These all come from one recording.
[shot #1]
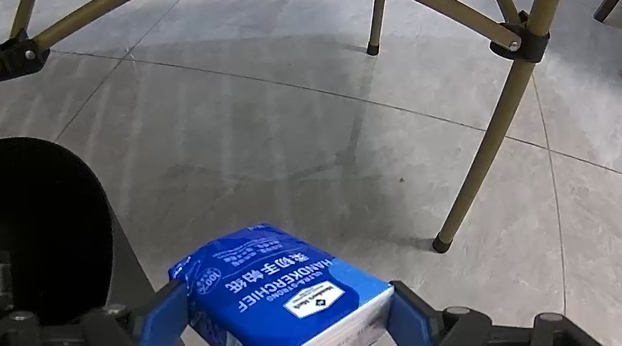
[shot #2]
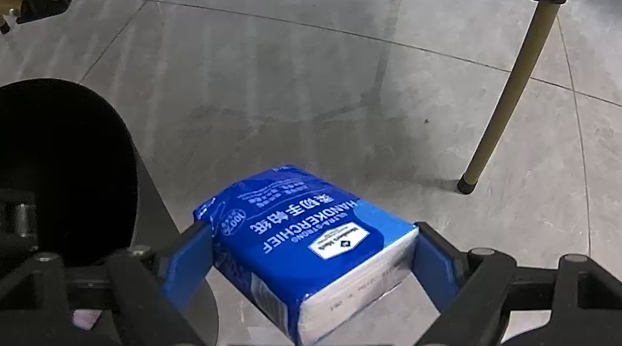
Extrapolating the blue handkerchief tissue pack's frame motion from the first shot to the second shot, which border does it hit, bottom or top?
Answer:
top
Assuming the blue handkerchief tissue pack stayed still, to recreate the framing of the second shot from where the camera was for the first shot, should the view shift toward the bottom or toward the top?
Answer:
toward the bottom
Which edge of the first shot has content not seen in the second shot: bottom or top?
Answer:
top
